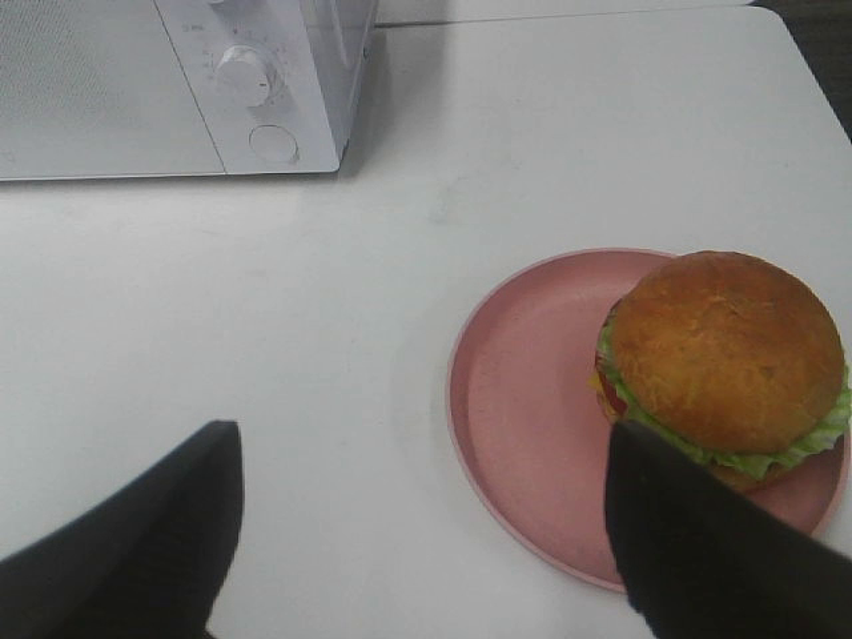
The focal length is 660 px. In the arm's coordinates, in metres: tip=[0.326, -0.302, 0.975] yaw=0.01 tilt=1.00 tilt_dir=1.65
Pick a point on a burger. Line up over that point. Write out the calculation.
Burger: at (726, 352)
Going straight down, the gripper lands: below the image
Gap right in the image ≈ 0.122 m
Gap up in the image ≈ 0.106 m
Image right, in the arm's axes = (cos(yaw), sin(yaw)) = (cos(0.01), sin(0.01)) = (1.000, 0.010)
Image up, in the arm's axes = (-sin(yaw), cos(yaw)) = (-0.010, 1.000)
Move = gap right × image right + gap up × image up = 0.122 × (1.000, 0.010) + 0.106 × (-0.010, 1.000) = (0.121, 0.107) m
Target = tip + move = (0.326, -0.302) + (0.121, 0.107) = (0.447, -0.195) m
Distance to move = √(0.121² + 0.107²) = 0.162 m
Lined up to begin with (within 0.02 m)? 0.162 ≥ 0.02, so no
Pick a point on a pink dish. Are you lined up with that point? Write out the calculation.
Pink dish: at (519, 401)
Going straight down, the gripper lands: below the image
Gap right in the image ≈ 0.038 m
Gap up in the image ≈ 0.131 m
Image right, in the arm's axes = (cos(yaw), sin(yaw)) = (cos(0.01), sin(0.01)) = (1.000, 0.010)
Image up, in the arm's axes = (-sin(yaw), cos(yaw)) = (-0.010, 1.000)
Move = gap right × image right + gap up × image up = 0.038 × (1.000, 0.010) + 0.131 × (-0.010, 1.000) = (0.037, 0.131) m
Target = tip + move = (0.326, -0.302) + (0.037, 0.131) = (0.363, -0.171) m
Distance to move = √(0.037² + 0.131²) = 0.136 m
Lined up (within 0.02 m)? 0.136 ≥ 0.02, so no
